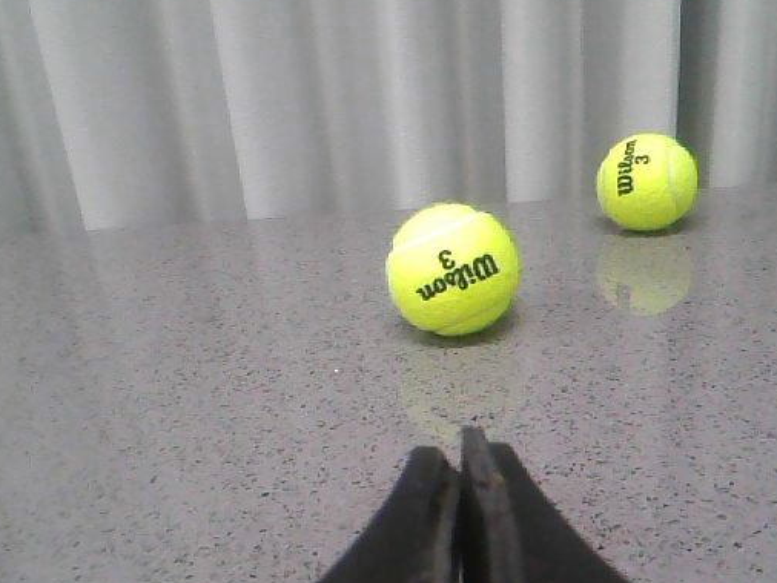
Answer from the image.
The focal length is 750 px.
**Work out how far the tennis ball at column 450, row 266 is from the camera's viewpoint.**
around 35.6 cm

**How about the tennis ball at column 450, row 266, does it exceed 3 cm across? Reply YES or NO.**
YES

